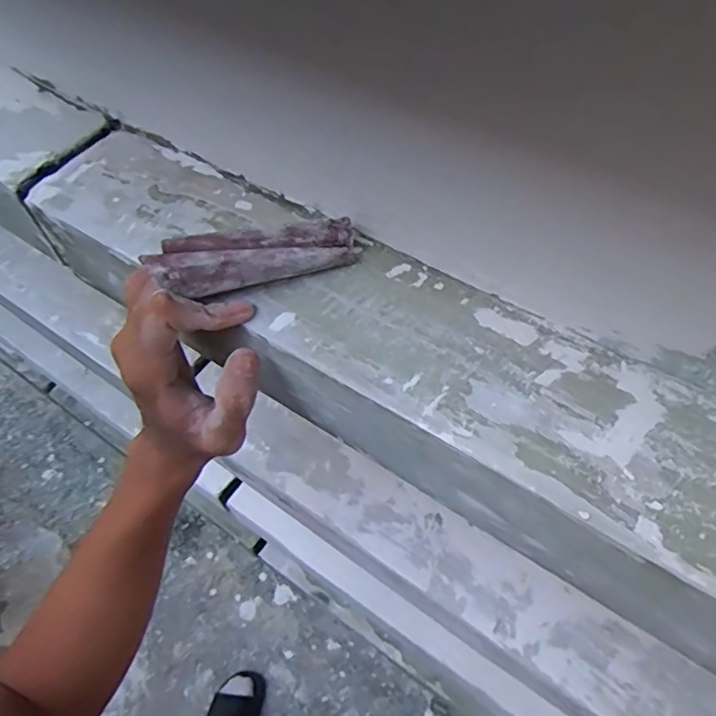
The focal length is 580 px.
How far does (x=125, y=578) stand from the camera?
39.1 cm

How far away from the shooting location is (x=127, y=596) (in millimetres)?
397

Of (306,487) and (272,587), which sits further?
(272,587)

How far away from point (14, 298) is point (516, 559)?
650 millimetres

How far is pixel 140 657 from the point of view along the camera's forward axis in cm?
142.3

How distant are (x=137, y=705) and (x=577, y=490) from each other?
150.8cm

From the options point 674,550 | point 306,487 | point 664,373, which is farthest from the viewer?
point 306,487

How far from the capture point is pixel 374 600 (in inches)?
29.02

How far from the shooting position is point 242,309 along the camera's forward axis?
30.0cm

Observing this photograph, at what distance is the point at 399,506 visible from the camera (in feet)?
1.738

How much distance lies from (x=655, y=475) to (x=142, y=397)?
0.827ft

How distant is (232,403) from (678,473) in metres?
0.208

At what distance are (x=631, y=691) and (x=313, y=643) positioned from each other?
3.747ft

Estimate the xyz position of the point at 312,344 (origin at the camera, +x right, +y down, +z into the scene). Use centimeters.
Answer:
(-2.3, -0.7, 29.0)

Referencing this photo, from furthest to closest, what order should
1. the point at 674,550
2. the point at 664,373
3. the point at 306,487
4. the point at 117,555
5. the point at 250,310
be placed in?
the point at 306,487 → the point at 117,555 → the point at 250,310 → the point at 664,373 → the point at 674,550

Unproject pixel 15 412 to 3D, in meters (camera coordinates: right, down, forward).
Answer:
(-1.069, 0.171, 1.795)

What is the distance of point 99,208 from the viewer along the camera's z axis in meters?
0.357

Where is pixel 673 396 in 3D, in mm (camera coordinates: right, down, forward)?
(146, 18, 266)

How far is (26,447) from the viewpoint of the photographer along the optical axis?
172.7 cm

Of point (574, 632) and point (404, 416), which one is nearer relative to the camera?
point (404, 416)

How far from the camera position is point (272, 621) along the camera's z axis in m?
1.478

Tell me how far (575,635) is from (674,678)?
0.246 ft

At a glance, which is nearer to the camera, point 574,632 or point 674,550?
point 674,550
